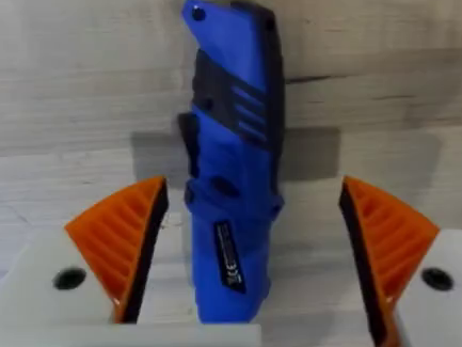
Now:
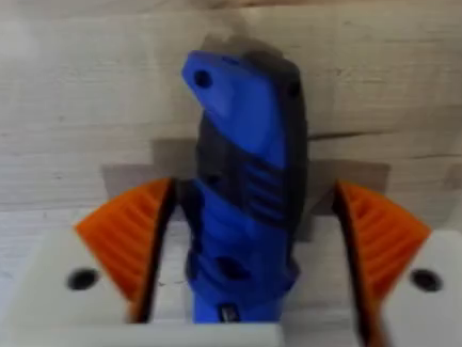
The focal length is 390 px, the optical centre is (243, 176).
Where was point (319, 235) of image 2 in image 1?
[299, 174]
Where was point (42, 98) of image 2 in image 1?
[64, 47]
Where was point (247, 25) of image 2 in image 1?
out of view
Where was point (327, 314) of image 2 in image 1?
[310, 256]
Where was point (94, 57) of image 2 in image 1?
[108, 10]
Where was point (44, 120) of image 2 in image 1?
[64, 67]
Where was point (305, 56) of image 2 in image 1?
[280, 8]
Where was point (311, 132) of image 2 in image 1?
[286, 73]
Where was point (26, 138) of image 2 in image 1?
[48, 84]
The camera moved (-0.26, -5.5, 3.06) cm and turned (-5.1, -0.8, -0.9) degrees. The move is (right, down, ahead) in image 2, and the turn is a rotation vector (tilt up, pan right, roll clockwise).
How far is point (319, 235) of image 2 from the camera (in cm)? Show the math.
Match in image 1: (299, 174)
Lens distortion: small
Without the rotation = (299, 174) rotated by (5.1, 0.8, 0.9) degrees = (305, 140)
Shift in y = 140 − 235 = -95 px
Pixels from centre = 140 − 176 = -36 px
Depth = (focal length × move down − pixels from centre × move ahead) ÷ shift = (390 × (-5.5) − (-36) × 3.06) ÷ (-95) = (-2145 − (-110.16)) ÷ (-95) = -2034.84 ÷ (-95) = 21.4 cm
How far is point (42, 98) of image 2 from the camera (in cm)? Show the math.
Match in image 1: (64, 47)
Lens distortion: small
Without the rotation = (64, 47) rotated by (5.1, 0.8, 0.9) degrees = (67, 5)
Shift in y = 5 − 98 = -93 px
Pixels from centre = 5 − 176 = -171 px
Depth = (focal length × move down − pixels from centre × move ahead) ÷ shift = (390 × (-5.5) − (-171) × 3.06) ÷ (-93) = (-2145 − (-523.26)) ÷ (-93) = -1621.74 ÷ (-93) = 17.4 cm
